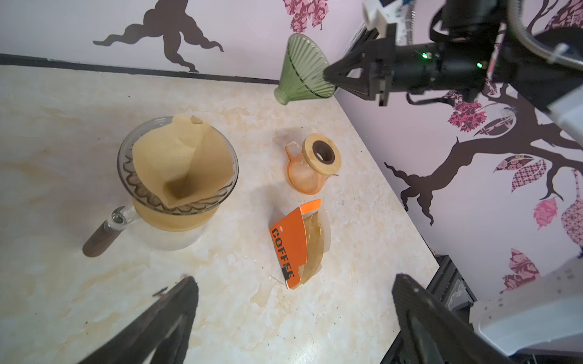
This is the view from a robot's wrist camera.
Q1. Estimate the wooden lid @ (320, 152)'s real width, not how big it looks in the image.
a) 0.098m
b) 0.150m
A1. a)

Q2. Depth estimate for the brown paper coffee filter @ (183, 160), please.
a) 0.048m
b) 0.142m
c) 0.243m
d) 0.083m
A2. c)

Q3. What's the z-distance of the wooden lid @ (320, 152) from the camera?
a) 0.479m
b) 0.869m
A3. a)

